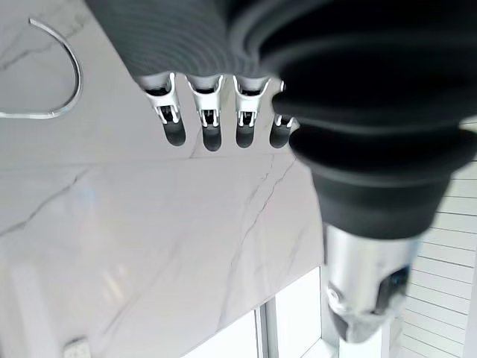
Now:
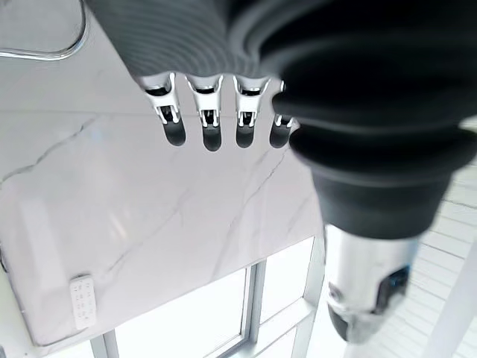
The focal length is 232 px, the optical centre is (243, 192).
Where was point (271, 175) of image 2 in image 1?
[266, 206]
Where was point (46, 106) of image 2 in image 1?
[36, 164]
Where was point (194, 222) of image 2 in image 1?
[193, 265]
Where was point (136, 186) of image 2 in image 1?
[129, 234]
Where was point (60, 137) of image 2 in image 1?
[50, 193]
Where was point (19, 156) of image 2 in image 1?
[7, 217]
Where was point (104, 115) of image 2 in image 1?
[94, 168]
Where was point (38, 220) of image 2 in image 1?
[27, 283]
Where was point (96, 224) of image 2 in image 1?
[89, 281]
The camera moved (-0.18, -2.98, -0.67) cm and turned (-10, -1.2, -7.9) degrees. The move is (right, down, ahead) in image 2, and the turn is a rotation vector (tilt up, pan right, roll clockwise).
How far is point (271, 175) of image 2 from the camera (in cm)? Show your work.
Same point in image 1: (266, 206)
Lens distortion: small
Corrected for the turn = (266, 206) rotated by (10, 1.2, 7.9) degrees = (272, 169)
Shift in y = 169 − 175 = -6 px, too small to triangulate
Depth ≈ 119.1 cm
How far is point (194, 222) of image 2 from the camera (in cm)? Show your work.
Same point in image 1: (193, 265)
Lens distortion: small
Corrected for the turn = (193, 265) rotated by (10, 1.2, 7.9) degrees = (193, 215)
Shift in y = 215 − 222 = -7 px, too small to triangulate
Depth ≈ 100.2 cm
